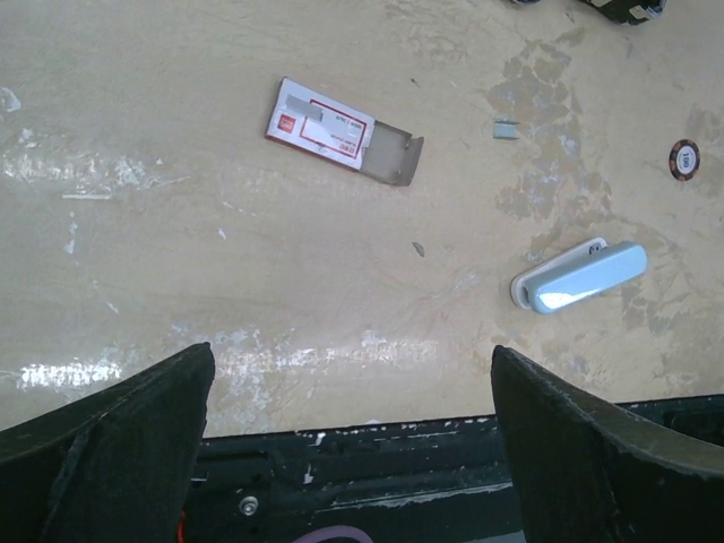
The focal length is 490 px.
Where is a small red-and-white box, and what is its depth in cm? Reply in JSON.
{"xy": [327, 127], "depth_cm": 33.0}
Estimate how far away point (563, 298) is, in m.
0.386
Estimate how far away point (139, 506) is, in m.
0.100
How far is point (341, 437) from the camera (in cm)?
37.3
